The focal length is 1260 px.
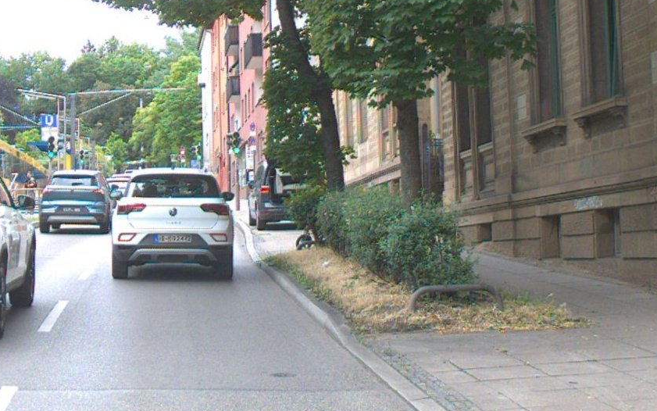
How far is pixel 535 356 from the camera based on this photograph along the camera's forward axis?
10.1 m

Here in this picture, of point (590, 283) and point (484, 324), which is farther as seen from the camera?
point (590, 283)

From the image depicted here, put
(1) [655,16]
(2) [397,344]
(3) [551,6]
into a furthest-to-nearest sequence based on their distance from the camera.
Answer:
(3) [551,6]
(1) [655,16]
(2) [397,344]

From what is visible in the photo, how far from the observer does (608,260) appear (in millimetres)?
15985

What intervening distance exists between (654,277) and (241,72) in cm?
5736

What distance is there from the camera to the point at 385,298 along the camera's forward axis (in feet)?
42.3

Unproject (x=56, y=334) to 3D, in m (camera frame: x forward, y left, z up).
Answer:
(11.51, 2.51, -1.15)

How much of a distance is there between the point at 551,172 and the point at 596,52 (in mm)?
2150

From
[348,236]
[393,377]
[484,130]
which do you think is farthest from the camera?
[484,130]

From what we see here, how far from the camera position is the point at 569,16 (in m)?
17.2

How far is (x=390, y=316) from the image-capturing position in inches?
470

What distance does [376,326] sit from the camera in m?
11.7

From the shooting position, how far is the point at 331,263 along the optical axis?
1758 cm

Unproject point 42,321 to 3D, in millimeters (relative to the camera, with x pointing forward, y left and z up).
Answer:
(12576, 2890, -1127)

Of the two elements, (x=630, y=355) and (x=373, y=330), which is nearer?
(x=630, y=355)

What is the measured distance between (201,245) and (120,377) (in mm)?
7819

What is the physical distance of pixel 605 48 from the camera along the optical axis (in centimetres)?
1658

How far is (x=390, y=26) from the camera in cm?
1186

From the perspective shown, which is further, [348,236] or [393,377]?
[348,236]

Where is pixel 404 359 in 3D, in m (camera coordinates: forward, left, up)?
(10.23, -0.59, -1.17)

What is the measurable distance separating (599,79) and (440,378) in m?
8.07

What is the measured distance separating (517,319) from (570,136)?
19.8 feet

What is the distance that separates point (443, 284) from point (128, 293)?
16.8ft
